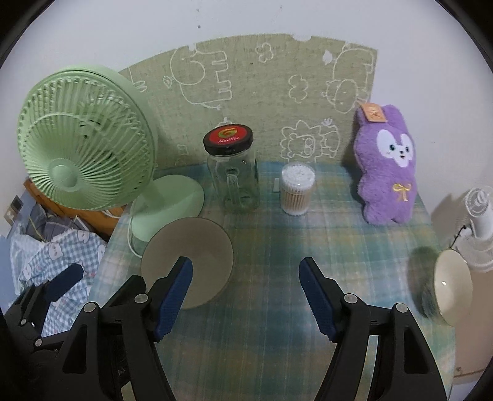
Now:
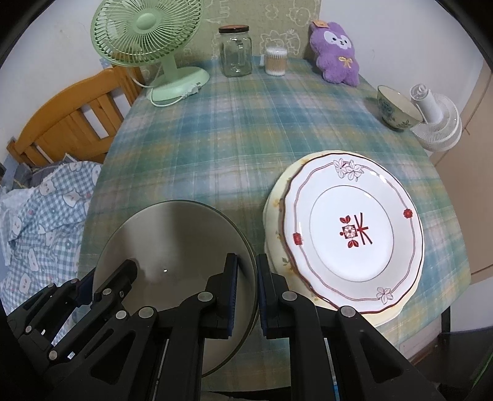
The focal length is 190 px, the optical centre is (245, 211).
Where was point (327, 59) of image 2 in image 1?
[375, 188]
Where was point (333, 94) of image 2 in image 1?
[368, 262]
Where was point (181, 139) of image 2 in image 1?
hidden
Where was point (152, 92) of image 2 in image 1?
[131, 223]
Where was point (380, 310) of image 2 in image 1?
out of view
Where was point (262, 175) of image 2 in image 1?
out of view
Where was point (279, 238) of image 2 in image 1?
out of view
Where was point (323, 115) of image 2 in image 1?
hidden
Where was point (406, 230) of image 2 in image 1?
out of view
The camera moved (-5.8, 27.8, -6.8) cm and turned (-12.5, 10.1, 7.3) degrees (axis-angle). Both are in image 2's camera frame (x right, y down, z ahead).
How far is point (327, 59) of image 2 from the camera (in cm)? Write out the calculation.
Match in image 1: (375, 188)
Lens distortion: too large to triangulate
Estimated depth ≈ 34.6 cm
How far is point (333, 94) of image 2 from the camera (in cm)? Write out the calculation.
Match in image 1: (368, 262)
Lens distortion: too large to triangulate
Estimated depth ≈ 35.6 cm
